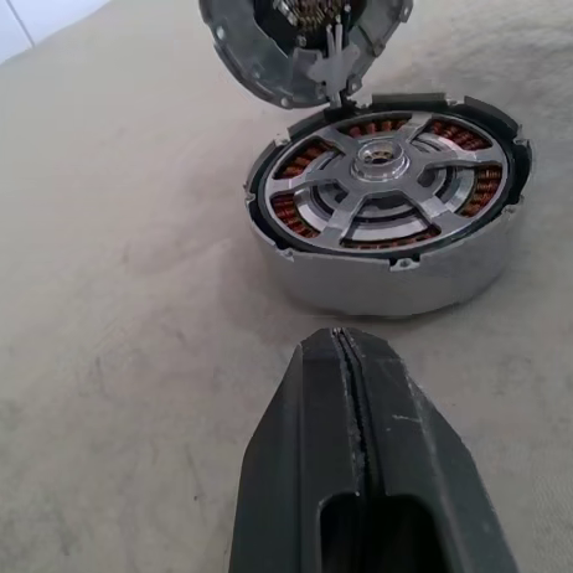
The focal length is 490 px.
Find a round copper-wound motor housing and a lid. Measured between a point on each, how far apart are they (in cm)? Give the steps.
Round copper-wound motor housing: pixel (387, 205), depth ~ 14.6 cm
Lid: pixel (299, 52), depth ~ 16.1 cm
Gap in the image plane ~ 6.1 cm
Depth gap = 16.1 - 14.6 = 1.5 cm
Distance = sqrt(gap in the image plane**2 + depth gap**2) = sqrt(6.1**2 + 1.5**2) = 6.3 cm
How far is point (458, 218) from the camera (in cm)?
13.1
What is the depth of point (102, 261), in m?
0.210
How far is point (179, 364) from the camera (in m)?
0.155
